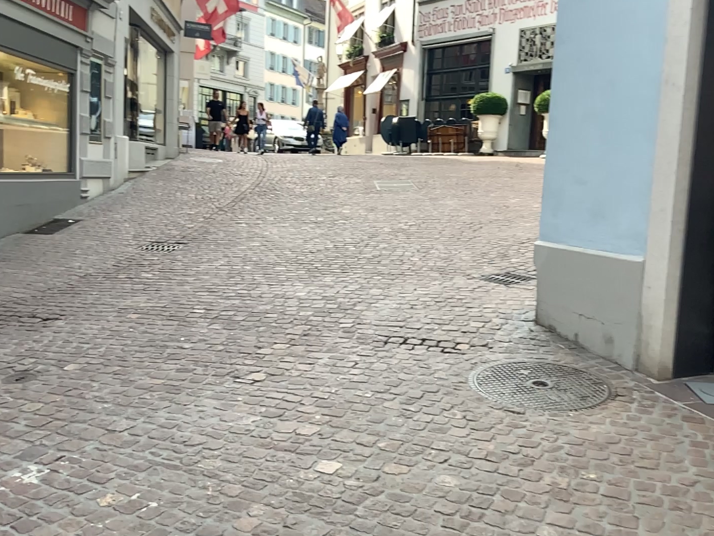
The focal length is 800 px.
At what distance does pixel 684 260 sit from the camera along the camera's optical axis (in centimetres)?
426

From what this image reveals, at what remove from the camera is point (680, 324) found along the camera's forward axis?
4.32m

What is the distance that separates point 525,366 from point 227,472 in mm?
1927

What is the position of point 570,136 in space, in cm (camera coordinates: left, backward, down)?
(-129, -477, -80)

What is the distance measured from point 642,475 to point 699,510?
302 mm

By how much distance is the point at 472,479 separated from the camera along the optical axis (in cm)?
303

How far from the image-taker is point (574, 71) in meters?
4.78

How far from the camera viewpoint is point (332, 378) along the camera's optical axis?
4219 mm

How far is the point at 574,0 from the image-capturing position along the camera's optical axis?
477 centimetres

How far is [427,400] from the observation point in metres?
3.87

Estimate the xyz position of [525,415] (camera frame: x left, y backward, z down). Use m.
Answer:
(-0.78, -3.68, 0.69)

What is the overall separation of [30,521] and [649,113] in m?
3.59

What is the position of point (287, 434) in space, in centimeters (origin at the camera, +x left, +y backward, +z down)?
(30, -350, 73)

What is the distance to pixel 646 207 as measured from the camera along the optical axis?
14.3 feet

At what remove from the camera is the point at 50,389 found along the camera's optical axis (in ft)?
13.9

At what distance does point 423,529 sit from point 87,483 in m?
1.33
